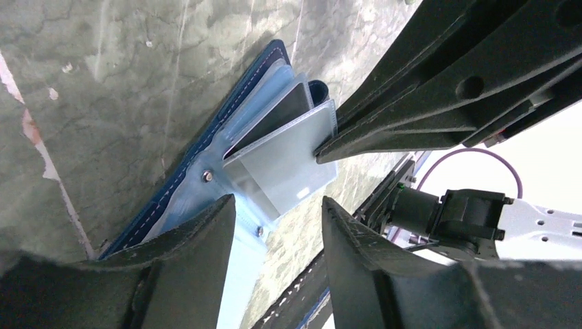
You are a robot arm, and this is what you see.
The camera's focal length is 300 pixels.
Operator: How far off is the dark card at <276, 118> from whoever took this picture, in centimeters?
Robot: Approximately 15.1 centimetres.
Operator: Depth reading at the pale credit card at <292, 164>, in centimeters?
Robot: Approximately 16.3 centimetres.
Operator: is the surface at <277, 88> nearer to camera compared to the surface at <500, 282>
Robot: No.
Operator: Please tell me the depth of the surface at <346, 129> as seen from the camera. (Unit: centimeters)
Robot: Approximately 14.5 centimetres.
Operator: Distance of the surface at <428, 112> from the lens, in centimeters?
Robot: Approximately 11.9 centimetres.
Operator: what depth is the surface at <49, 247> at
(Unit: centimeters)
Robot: Approximately 10.0 centimetres.
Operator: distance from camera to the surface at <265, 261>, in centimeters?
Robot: Approximately 21.6 centimetres.
